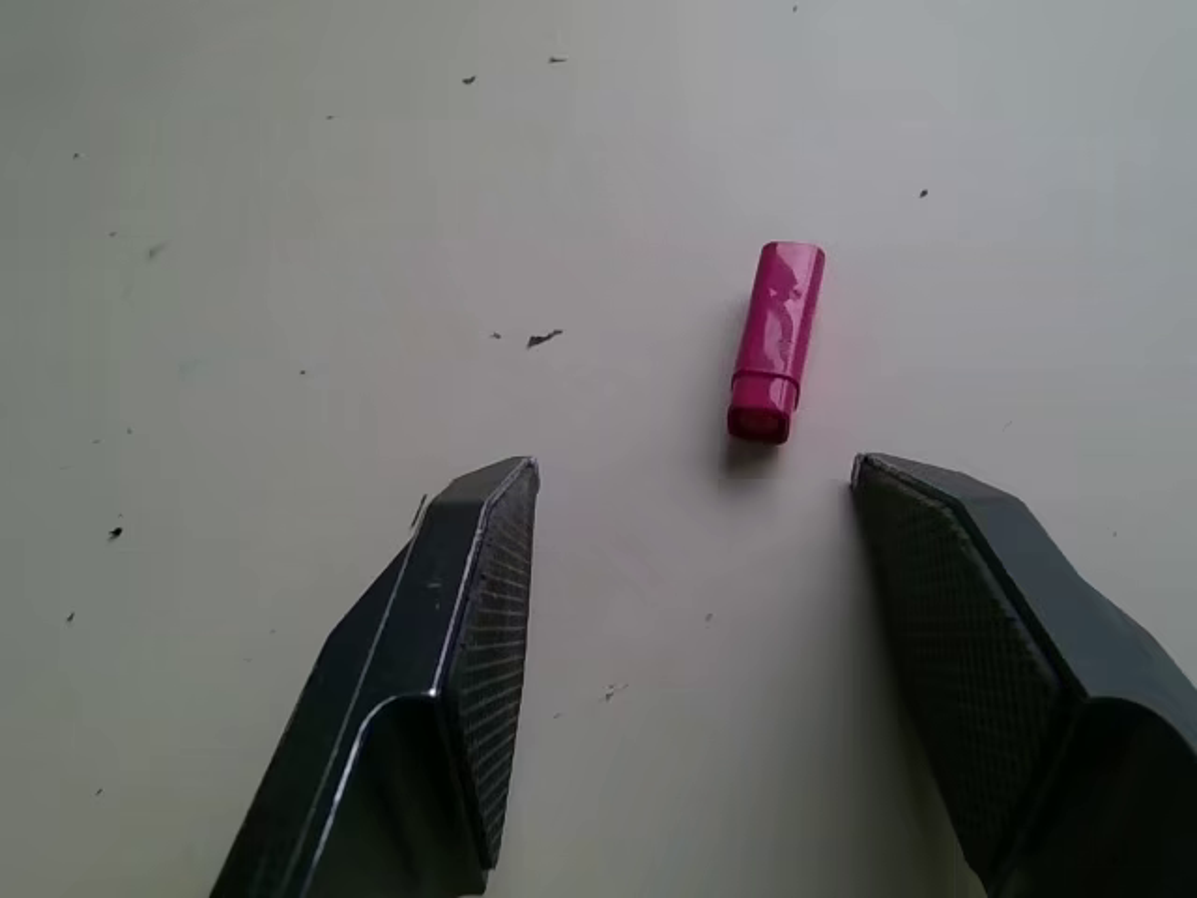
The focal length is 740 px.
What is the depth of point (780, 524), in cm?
10.4
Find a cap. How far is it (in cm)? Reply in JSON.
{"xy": [775, 341], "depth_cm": 10.3}
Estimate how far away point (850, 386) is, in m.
0.11
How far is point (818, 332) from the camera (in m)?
0.12
